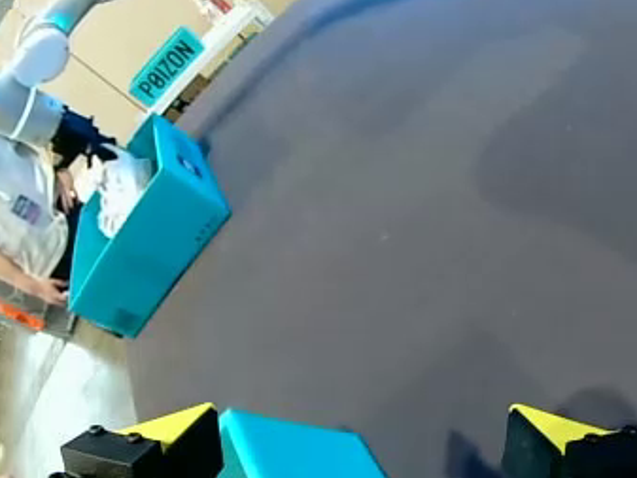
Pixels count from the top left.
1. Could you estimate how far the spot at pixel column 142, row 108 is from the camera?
237.7 cm
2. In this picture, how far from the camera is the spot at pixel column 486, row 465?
24.1 cm
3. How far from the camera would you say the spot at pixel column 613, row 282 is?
24.3 cm
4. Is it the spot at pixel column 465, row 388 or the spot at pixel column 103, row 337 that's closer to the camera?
The spot at pixel column 465, row 388
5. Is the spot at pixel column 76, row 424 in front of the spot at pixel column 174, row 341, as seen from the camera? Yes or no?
No
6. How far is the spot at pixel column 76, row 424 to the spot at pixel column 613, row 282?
352.6 cm
